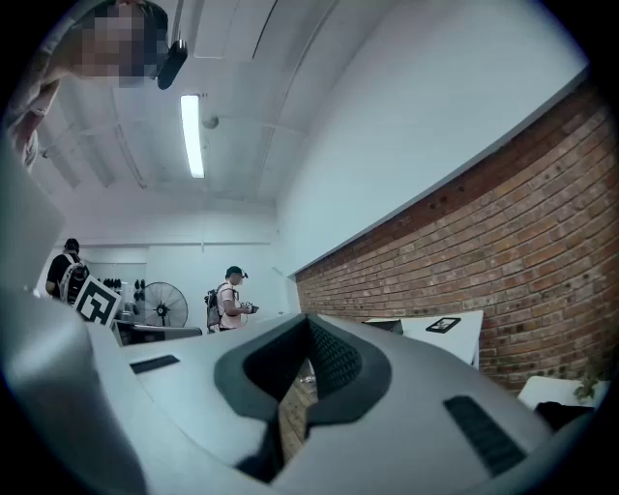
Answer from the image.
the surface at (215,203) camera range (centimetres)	257.2
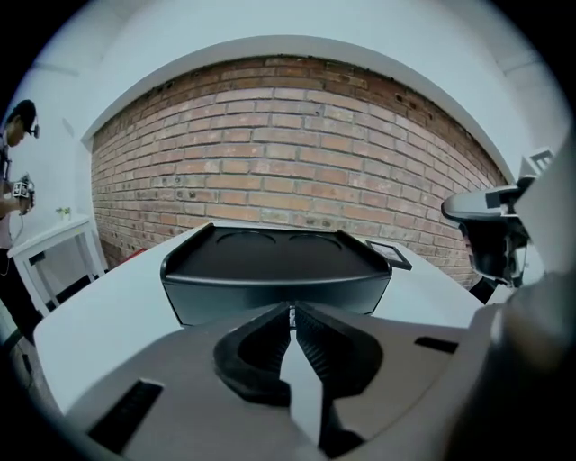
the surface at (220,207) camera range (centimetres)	50.2
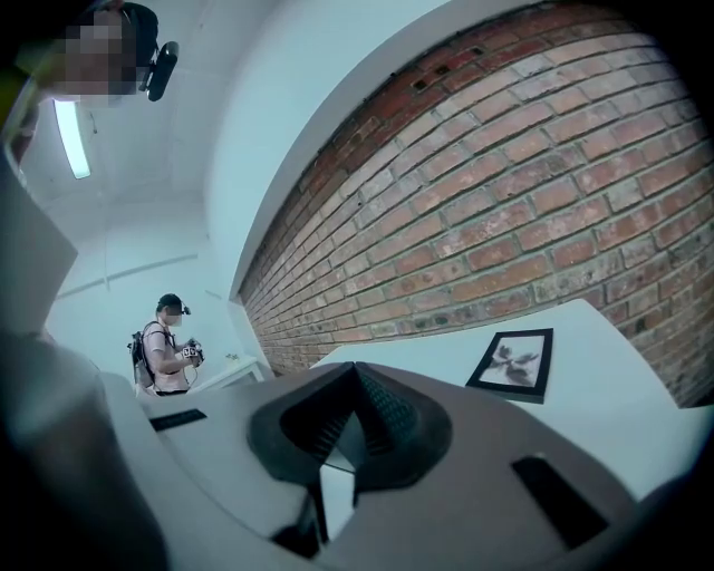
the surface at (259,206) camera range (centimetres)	61.3
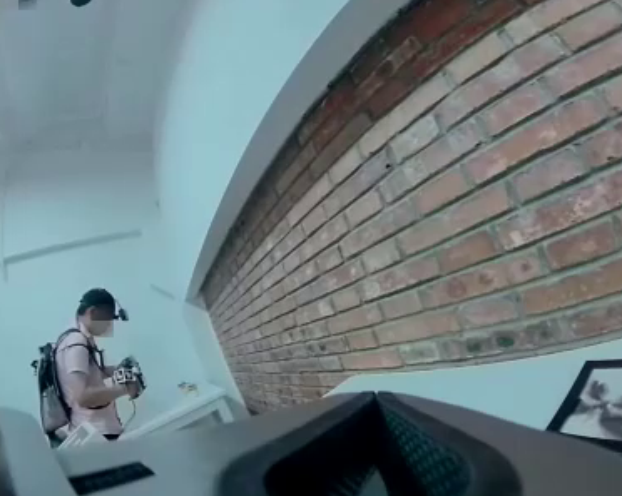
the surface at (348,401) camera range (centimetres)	9.1
